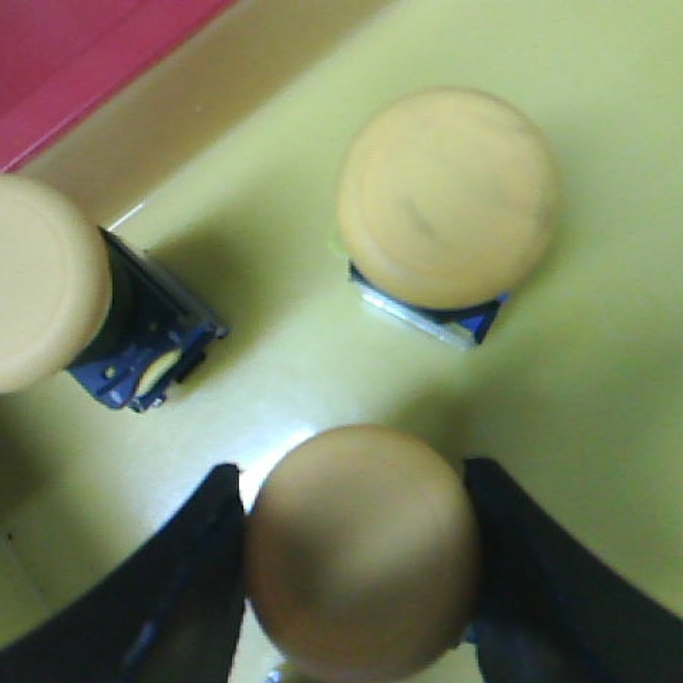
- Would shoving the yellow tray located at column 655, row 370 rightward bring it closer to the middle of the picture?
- no
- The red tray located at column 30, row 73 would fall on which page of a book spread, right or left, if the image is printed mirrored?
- right
